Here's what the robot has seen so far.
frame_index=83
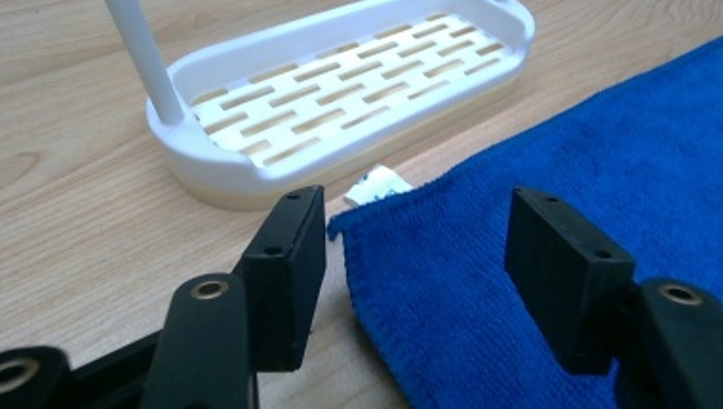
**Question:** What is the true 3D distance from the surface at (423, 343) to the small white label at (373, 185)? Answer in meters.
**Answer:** Approximately 0.061 meters

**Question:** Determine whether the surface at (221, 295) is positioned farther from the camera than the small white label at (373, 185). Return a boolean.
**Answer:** False

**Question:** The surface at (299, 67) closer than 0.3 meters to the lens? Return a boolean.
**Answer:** True

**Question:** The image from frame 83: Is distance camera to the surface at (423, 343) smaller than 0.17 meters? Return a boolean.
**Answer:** True

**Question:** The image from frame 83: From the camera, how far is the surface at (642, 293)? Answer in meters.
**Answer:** Approximately 0.062 meters

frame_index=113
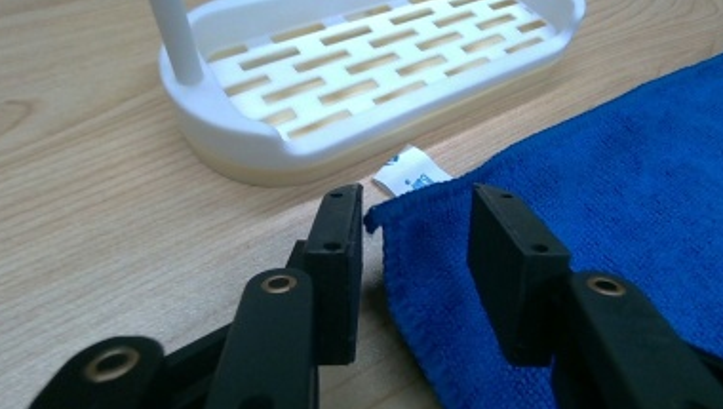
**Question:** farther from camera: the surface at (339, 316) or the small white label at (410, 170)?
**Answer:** The small white label at (410, 170)

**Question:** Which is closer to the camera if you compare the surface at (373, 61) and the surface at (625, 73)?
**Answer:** The surface at (373, 61)

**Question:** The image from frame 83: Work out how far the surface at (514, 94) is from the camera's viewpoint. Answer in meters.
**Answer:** Approximately 0.190 meters

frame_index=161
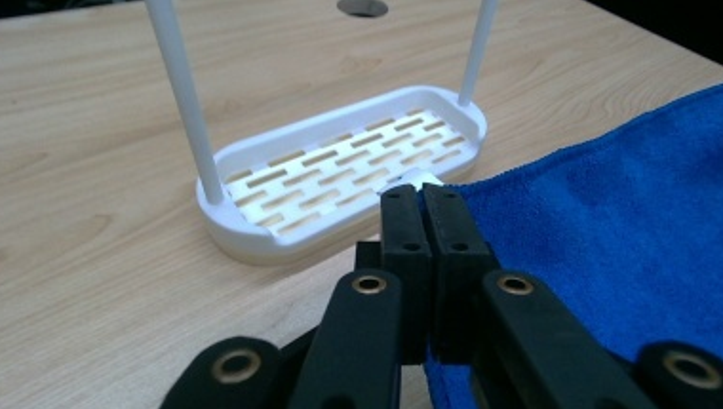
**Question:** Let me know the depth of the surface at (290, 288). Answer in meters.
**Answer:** Approximately 0.190 meters

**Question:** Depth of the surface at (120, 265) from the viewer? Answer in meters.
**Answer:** Approximately 0.192 meters

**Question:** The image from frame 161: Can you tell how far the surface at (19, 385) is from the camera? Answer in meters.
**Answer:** Approximately 0.157 meters

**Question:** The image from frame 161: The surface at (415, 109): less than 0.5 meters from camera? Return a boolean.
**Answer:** True

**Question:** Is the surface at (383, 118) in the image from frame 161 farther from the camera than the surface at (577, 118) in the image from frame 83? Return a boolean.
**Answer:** True

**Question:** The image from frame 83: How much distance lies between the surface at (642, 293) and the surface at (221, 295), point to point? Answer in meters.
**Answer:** Approximately 0.065 meters

